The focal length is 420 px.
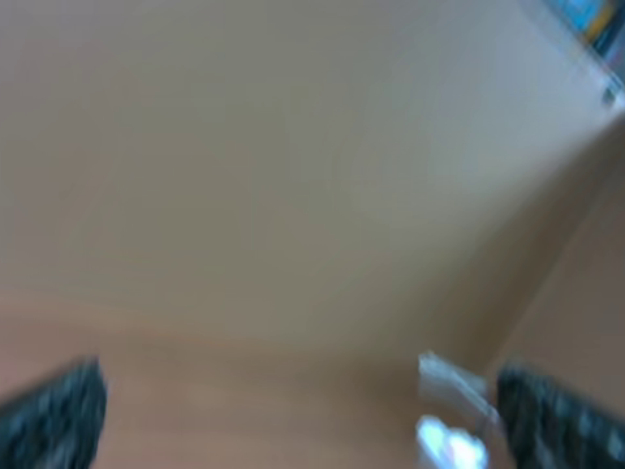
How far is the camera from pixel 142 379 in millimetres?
570

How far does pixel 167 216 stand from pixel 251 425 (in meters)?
0.323

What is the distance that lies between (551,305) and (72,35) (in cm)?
107.8

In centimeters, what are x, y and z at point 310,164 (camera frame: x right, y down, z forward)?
(-0.3, -11.4, 69.2)

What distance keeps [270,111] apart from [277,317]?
14.46 inches

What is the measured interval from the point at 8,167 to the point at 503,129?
829 millimetres

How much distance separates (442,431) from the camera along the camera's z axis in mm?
736

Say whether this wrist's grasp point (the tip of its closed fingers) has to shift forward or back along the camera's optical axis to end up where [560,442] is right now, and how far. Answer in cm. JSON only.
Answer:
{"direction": "back", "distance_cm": 1.9}

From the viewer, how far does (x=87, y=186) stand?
57.1 centimetres

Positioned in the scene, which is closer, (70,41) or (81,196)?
(70,41)

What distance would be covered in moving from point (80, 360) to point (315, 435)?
0.346m

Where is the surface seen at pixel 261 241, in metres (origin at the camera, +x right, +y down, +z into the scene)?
(-0.086, 0.012, 0.707)

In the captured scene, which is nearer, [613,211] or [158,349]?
[158,349]

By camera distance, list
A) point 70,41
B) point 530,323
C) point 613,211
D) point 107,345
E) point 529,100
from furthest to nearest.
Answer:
point 530,323 > point 613,211 > point 529,100 > point 107,345 > point 70,41

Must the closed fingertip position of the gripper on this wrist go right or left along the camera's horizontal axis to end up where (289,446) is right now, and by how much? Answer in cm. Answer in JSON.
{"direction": "left", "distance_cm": 2.9}

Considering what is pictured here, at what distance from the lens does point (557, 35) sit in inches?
31.43

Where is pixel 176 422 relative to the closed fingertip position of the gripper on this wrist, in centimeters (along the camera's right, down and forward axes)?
(-16.8, 20.1, 42.8)

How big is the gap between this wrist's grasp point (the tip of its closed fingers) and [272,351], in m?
0.737

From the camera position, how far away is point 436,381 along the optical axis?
1.012 m

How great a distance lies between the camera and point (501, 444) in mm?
855

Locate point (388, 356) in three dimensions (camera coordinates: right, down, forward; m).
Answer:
(0.170, 0.271, 0.941)

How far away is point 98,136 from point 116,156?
0.113ft

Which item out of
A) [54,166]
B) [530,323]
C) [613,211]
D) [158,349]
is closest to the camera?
[54,166]

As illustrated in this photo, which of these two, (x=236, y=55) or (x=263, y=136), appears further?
(x=263, y=136)

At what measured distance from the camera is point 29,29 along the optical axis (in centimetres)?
48.3

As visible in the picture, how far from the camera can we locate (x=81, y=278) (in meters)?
0.611

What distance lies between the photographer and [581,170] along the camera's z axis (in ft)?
3.184
